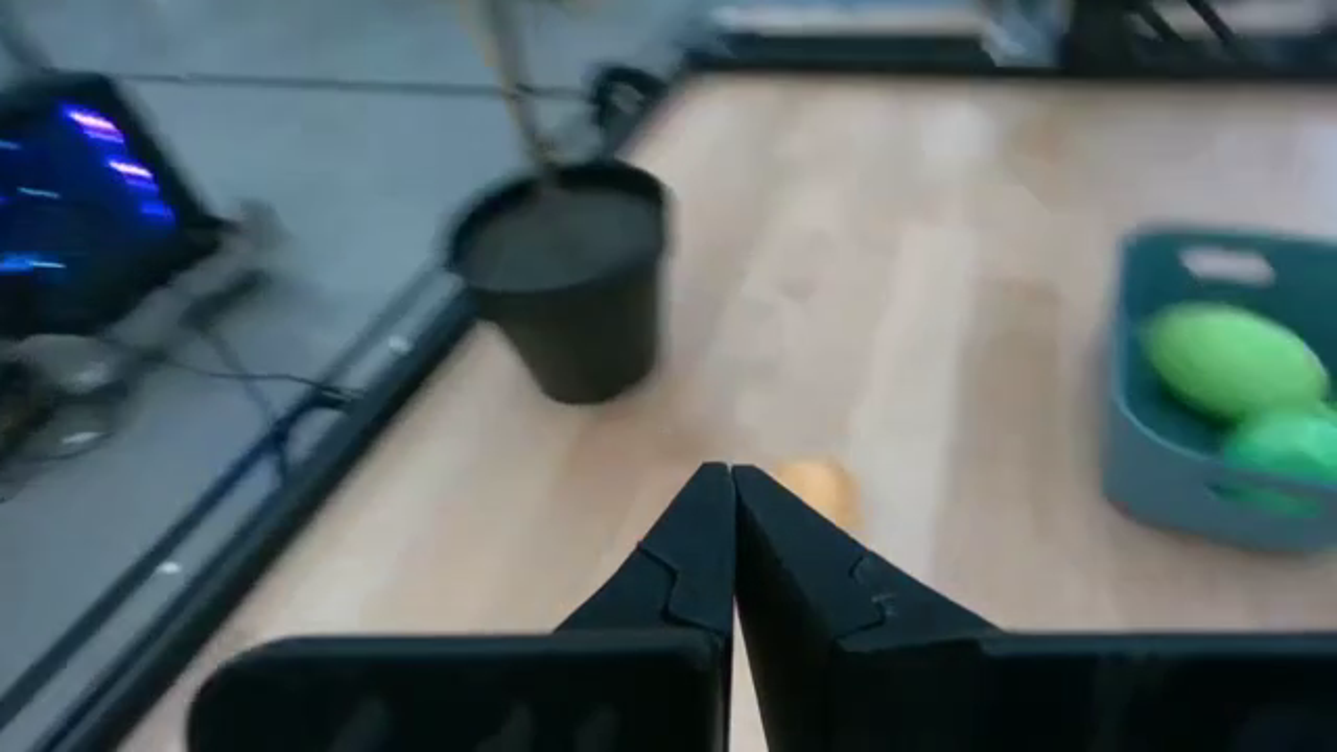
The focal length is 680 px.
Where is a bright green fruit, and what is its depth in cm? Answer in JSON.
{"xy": [1237, 364], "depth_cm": 29.4}
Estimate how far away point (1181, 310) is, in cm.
34.5
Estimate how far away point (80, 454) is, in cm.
166.7
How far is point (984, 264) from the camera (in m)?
0.431
